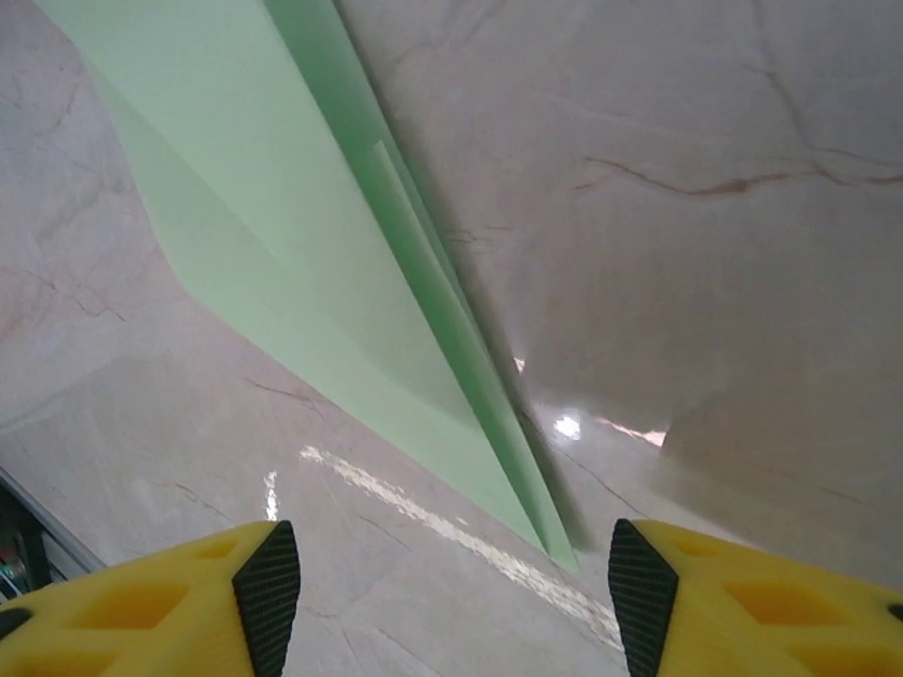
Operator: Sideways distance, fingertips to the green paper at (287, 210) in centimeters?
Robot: Left by 4.0 centimeters.
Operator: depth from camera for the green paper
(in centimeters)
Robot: 13.6 centimeters.
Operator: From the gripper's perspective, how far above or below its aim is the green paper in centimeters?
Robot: Up by 4.1 centimeters.
